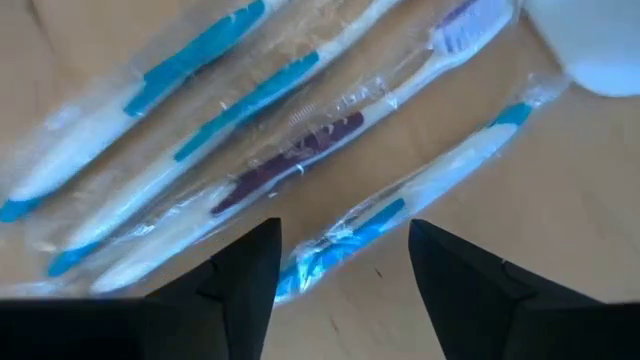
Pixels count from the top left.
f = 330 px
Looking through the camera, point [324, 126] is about 4.6 in away.
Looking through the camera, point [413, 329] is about 4.8 in away.
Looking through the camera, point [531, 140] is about 4.8 in away.
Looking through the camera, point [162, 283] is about 4.7 in away.
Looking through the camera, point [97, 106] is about 4.5 in away.
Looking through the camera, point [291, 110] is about 4.7 in away.
